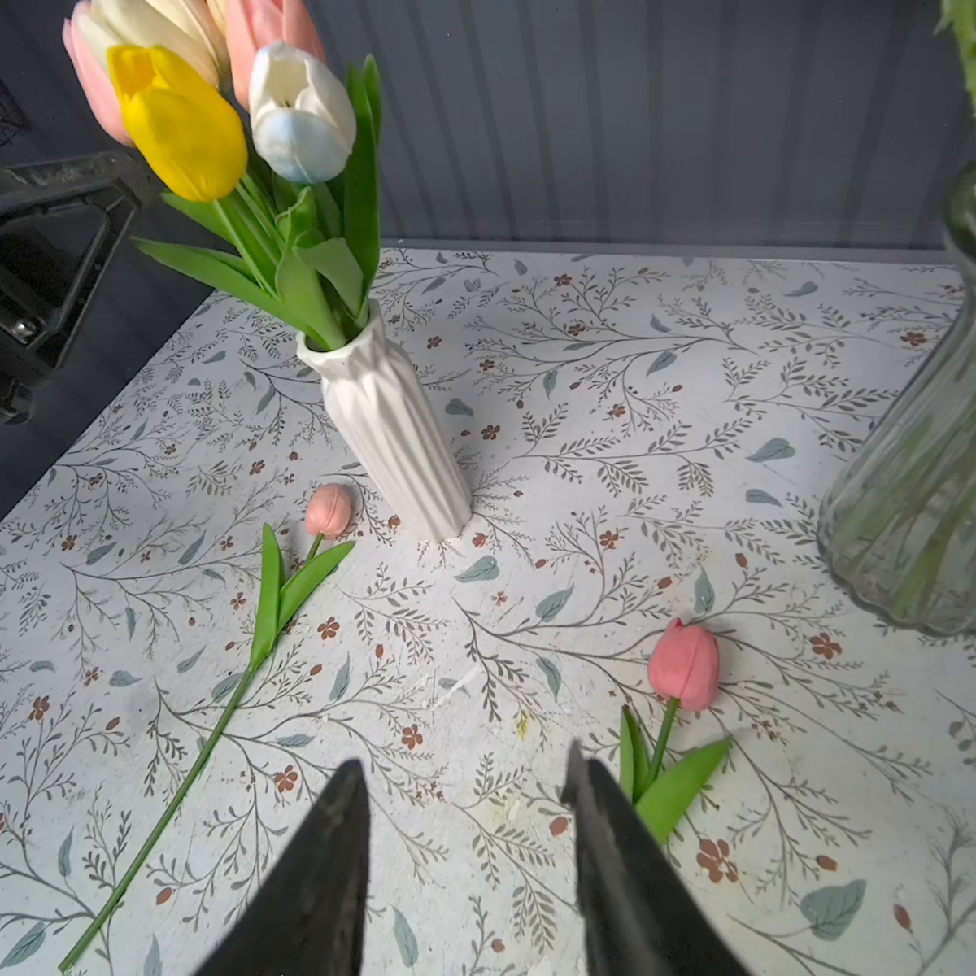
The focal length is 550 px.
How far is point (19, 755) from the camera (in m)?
0.428
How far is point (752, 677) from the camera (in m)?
0.316
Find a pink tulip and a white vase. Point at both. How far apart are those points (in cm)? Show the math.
Pink tulip: pixel (681, 668), depth ≈ 29.7 cm
White vase: pixel (372, 391), depth ≈ 31.5 cm
Difference in the image plane ≈ 22.3 cm
Depth difference = 31.5 - 29.7 = 1.8 cm
Straight-line distance = sqrt(difference in the image plane^2 + depth difference^2) = sqrt(22.3^2 + 1.8^2) = 22.4 cm
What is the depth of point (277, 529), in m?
0.487
